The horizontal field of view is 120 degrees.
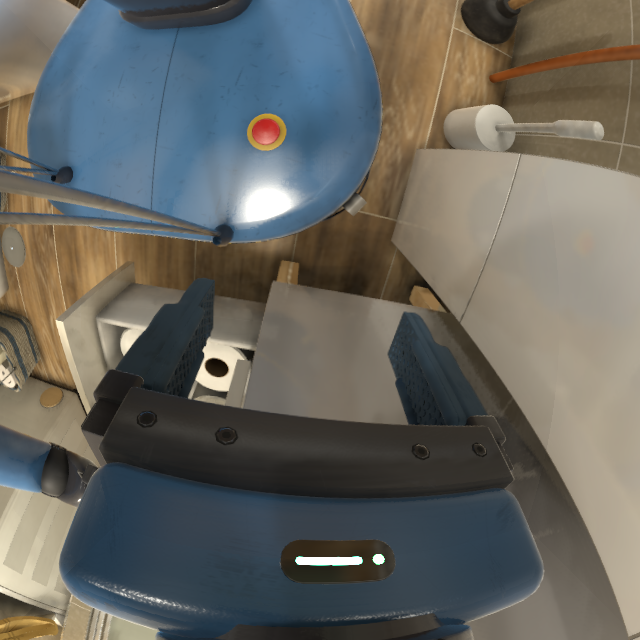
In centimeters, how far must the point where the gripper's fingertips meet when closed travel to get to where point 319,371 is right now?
20.1

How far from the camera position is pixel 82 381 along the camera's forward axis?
1.190 feet

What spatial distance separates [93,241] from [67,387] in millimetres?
662

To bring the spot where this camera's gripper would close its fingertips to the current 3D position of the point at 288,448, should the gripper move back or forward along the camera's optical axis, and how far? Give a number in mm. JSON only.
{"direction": "back", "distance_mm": 95}

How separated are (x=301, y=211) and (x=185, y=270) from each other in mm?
433

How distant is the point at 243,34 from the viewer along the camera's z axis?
0.800ft

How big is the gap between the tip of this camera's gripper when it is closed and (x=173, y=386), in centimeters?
7.7

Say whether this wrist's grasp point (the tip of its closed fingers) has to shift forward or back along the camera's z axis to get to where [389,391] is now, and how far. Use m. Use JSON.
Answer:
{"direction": "forward", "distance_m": 0.185}

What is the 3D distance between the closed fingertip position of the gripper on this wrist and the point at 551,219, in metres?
0.24

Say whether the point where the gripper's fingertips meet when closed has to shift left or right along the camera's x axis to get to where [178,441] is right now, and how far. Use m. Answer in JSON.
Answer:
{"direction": "left", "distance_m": 0.022}

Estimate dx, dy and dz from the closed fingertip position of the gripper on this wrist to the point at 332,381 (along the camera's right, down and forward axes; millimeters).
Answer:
(20, 69, 181)

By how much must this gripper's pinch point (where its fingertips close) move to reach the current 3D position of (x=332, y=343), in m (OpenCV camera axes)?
(0.023, 0.031, 0.247)

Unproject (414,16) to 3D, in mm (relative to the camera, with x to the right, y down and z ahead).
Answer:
(200, -643, 393)

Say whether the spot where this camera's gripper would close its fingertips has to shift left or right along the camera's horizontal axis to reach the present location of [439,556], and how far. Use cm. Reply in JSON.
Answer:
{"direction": "right", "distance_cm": 2.8}

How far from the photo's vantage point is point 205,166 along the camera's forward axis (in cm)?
33.1

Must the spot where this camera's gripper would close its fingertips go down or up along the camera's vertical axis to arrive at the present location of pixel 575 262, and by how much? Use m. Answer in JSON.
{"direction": "up", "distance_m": 0.046}

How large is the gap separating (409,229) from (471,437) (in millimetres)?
550

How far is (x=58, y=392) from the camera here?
81.6cm

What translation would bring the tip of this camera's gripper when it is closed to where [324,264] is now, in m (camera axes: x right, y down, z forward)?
(0.017, -0.127, 0.536)

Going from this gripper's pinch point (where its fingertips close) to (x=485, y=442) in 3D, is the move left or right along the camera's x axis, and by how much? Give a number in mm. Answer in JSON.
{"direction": "right", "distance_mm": 50}
